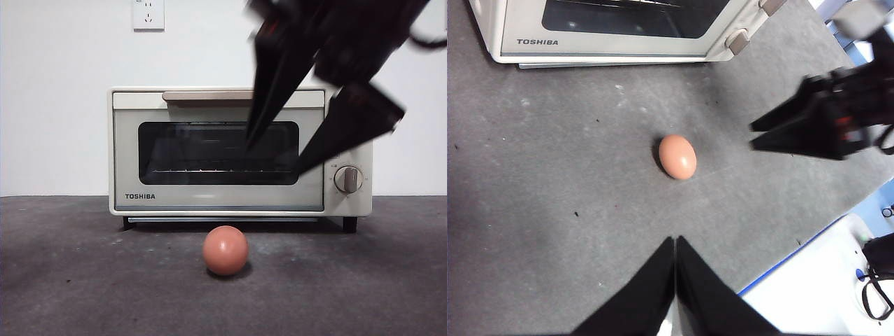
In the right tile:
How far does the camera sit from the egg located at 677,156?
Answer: Maybe 14.9 inches.
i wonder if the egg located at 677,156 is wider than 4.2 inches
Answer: No.
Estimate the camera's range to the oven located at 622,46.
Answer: Approximately 15.3 inches.
